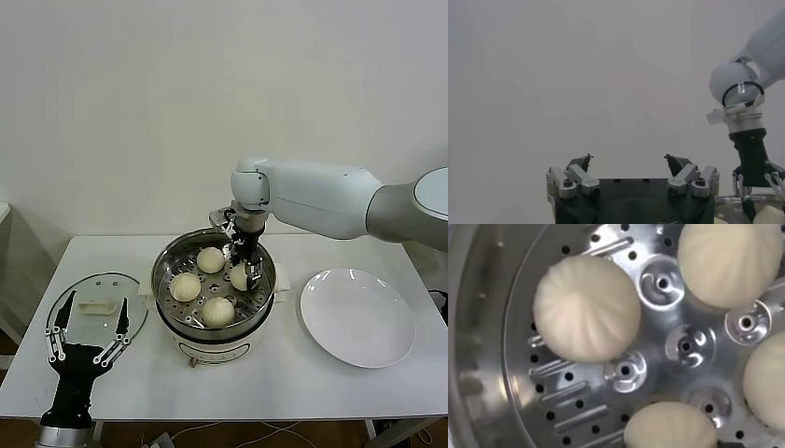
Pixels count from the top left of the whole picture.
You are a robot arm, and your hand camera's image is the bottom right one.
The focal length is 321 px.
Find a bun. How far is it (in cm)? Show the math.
Position in the image: (672, 440)
Edges: (624, 441), (717, 438)
Apparent size = √((717 − 624)² + (441 − 438)²) = 93 px
True size ≈ 6.7 cm
Depth = focal length × true size / apparent size = 321 × 6.7 / 93 = 23.1 cm
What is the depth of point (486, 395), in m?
0.216
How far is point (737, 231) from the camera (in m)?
0.204
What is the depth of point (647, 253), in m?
0.251
